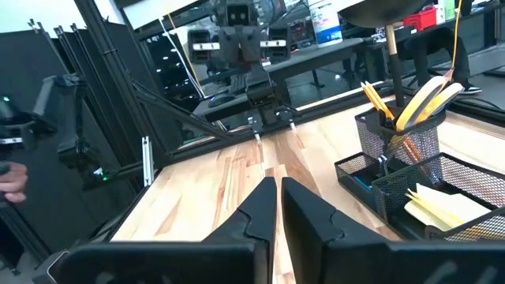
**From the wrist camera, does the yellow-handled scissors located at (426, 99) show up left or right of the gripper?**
Going by the photo, right.

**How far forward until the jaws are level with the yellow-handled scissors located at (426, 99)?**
186 millimeters along the approach axis.

